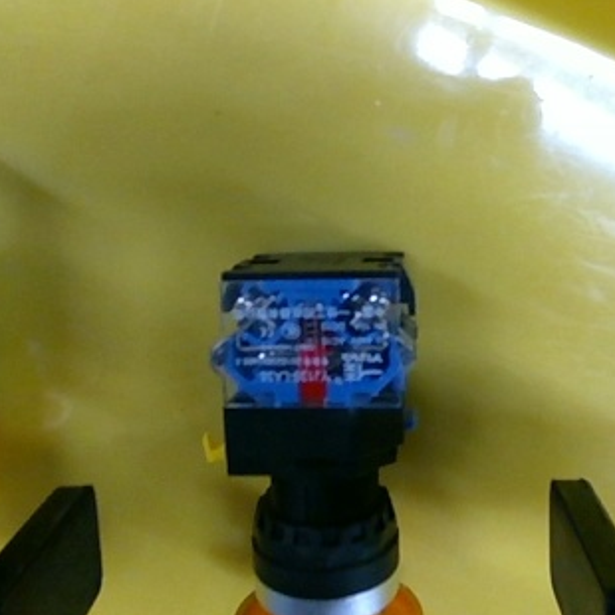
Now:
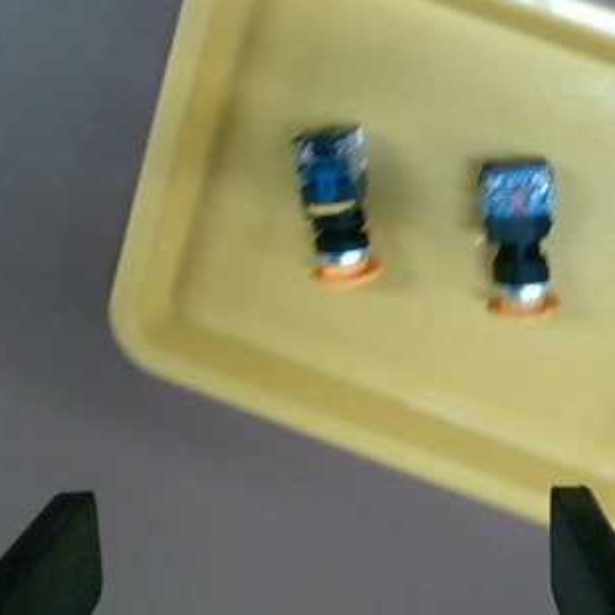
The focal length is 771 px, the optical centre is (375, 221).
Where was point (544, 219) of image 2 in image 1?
[385, 413]
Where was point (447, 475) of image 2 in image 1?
out of view
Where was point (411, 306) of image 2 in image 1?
hidden
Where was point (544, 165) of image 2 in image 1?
[387, 276]
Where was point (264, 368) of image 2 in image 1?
out of view
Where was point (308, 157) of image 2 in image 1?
out of view
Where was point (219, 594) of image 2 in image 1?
out of view
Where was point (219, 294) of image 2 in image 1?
out of view
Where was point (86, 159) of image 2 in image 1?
out of view
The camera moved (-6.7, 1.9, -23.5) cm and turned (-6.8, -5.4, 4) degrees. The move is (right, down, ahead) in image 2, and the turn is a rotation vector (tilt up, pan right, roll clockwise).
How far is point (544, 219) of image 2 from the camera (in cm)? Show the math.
Same point in image 1: (385, 413)
Lens distortion: small
Without the rotation = (385, 413) rotated by (6.8, 5.4, -4) degrees = (467, 315)
Disparity in y = 315 - 219 = 96 px
Pixels from centre = 315 - 221 = 94 px
Depth = (focal length × move down - pixels from centre × move ahead) / disparity = (771 × 1.9 - 94 × (-23.5)) / 96 = (1464.9 - (-2209)) / 96 = 3673.9 / 96 = 38.3 cm
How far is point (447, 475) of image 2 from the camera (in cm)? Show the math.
Same point in image 1: out of view, so can't triangulate
Depth ≈ 42.4 cm
